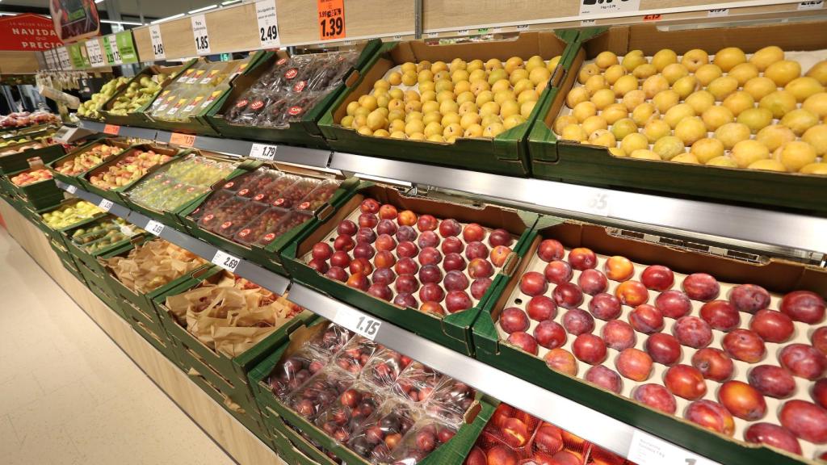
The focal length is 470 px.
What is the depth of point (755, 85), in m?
0.66
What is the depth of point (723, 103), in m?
0.68
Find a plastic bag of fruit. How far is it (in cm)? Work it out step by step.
Location: (350, 411)
Endpoints: (325, 432), (376, 391)
Apparent size = √((376 − 325)² + (432 − 391)²) = 65 px
Physical size ≈ 13.2 cm
Depth = focal length × physical size ÷ apparent size = 470 × 13.2 ÷ 65 = 95.4 cm
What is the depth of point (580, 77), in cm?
81.5
